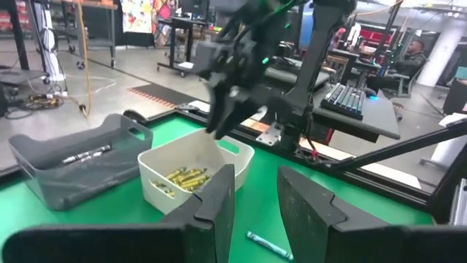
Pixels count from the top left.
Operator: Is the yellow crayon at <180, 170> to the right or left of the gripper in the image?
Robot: Left
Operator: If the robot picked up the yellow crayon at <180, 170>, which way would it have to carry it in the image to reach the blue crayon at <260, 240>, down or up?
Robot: Down
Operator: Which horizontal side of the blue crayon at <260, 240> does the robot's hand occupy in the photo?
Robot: Left
